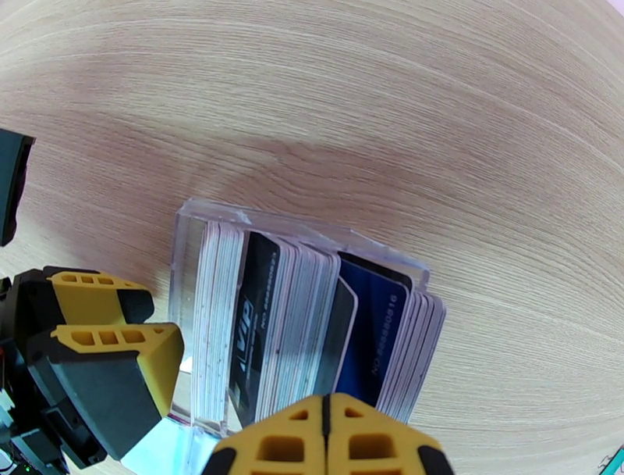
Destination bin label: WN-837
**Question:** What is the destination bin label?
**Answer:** The destination bin label is WN-837.

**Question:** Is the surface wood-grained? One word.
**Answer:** Yes

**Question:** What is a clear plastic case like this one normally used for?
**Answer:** It is normally used to hold and protect small items.

**Question:** Camera-to-pixel column 246, row 126 range (centimeters)? Reply in plain English.
**Answer:** It's about 16.3 centimeters away.

**Question:** Distance of the blue card near column 378, row 328 from the lens (centimeters)? Reply in plain English.
**Answer:** The depth is 9.6 centimeters.

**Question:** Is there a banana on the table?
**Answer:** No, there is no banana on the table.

